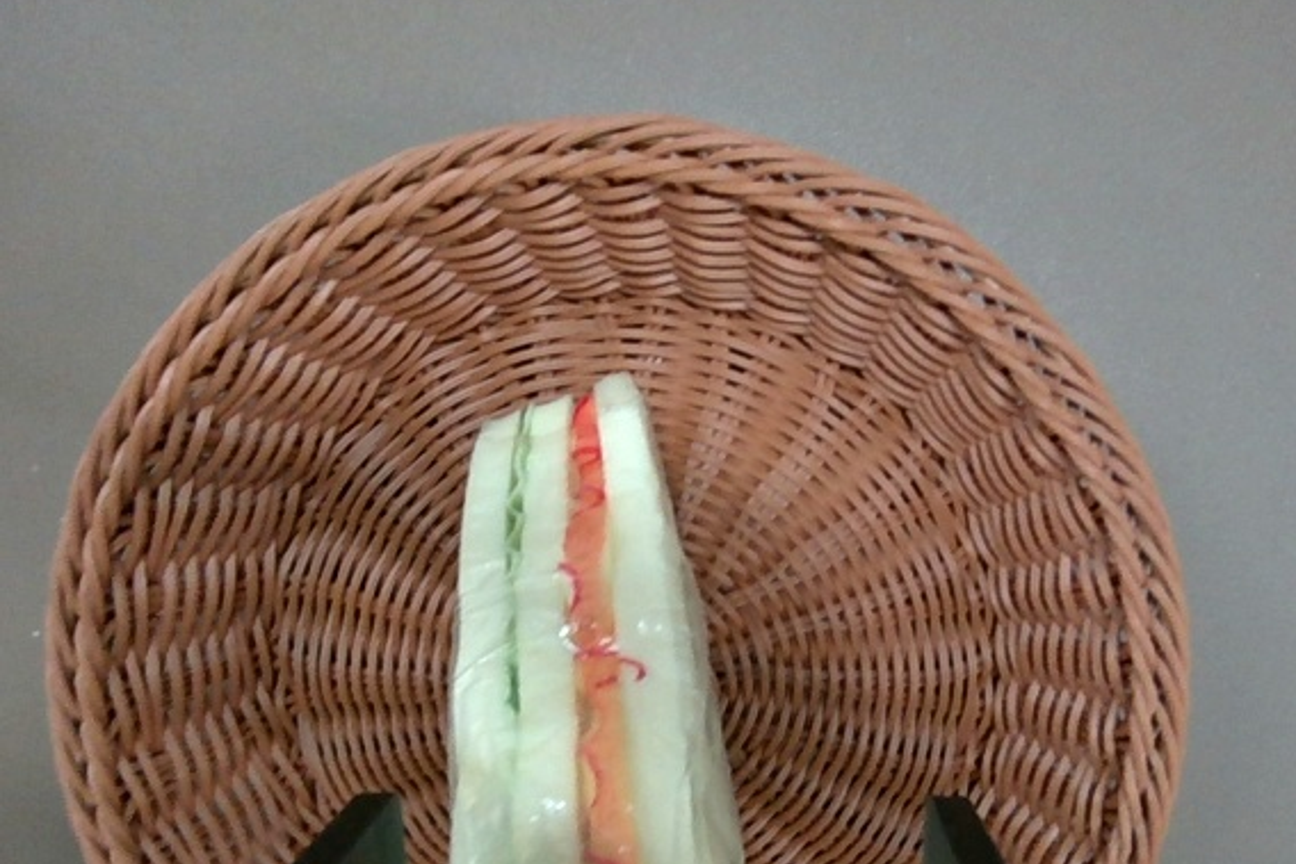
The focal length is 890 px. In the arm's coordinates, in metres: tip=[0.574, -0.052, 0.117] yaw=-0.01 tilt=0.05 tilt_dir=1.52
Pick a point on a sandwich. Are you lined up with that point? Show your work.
Sandwich: at (589, 721)
Spot straight below the gripper: (673, 790)
Error right in the image ≈ -0.017 m
Error up in the image ≈ 0.012 m
Image right, in the arm's axes = (cos(yaw), sin(yaw)) = (cos(-0.01), sin(-0.01)) = (1.000, -0.010)
Image up, in the arm's axes = (-sin(yaw), cos(yaw)) = (0.010, 1.000)
Move = error right × image right + error up × image up = -0.017 × (1.000, -0.010) + 0.012 × (0.010, 1.000) = (-0.017, 0.012) m
Goal = tip + move = (0.574, -0.052) + (-0.017, 0.012) = (0.557, -0.040) m
Length of the move = √((-0.017)² + 0.012²) = 0.021 m
Lined up (within 0.02 m)? 0.021 ≥ 0.02, so no
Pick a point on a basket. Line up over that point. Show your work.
Basket: at (913, 425)
Spot straight below the gripper: (673, 790)
Error right in the image ≈ 0.065 m
Error up in the image ≈ 0.071 m
Image right, in the arm's axes = (cos(yaw), sin(yaw)) = (cos(-0.01), sin(-0.01)) = (1.000, -0.010)
Image up, in the arm's axes = (-sin(yaw), cos(yaw)) = (0.010, 1.000)
Move = error right × image right + error up × image up = 0.065 × (1.000, -0.010) + 0.071 × (0.010, 1.000) = (0.066, 0.070) m
Goal = tip + move = (0.574, -0.052) + (0.066, 0.070) = (0.640, 0.018) m
Length of the move = √(0.066² + 0.070²) = 0.096 m
Lined up before the move (within 0.02 m)? 0.096 ≥ 0.02, so no
